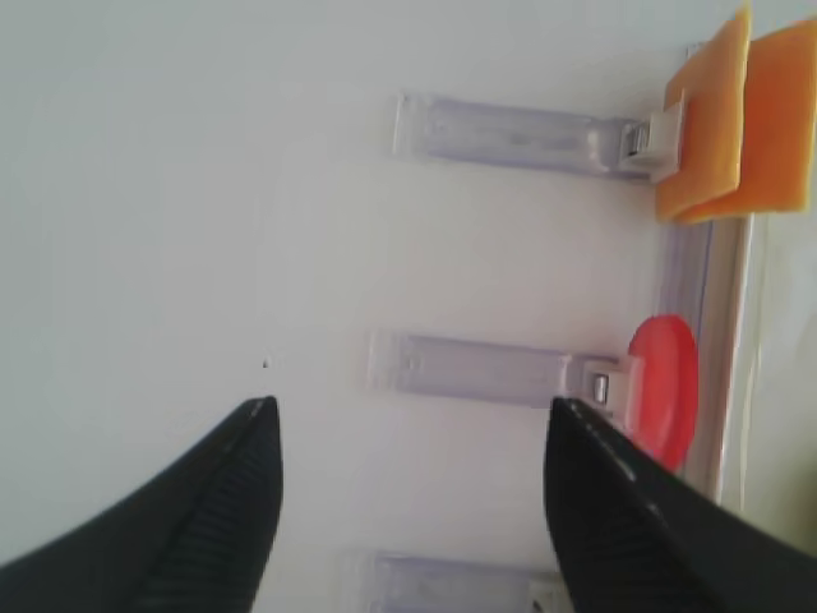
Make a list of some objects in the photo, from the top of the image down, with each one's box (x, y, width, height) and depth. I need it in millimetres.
- orange square block: [656, 6, 95, 215]; 305 mm
- clear plastic strip: [394, 93, 256, 90]; 376 mm
- red round disc: [628, 315, 70, 155]; 299 mm
- clear plastic strip: [369, 332, 249, 75]; 372 mm
- clear plastic strip: [361, 553, 211, 60]; 369 mm

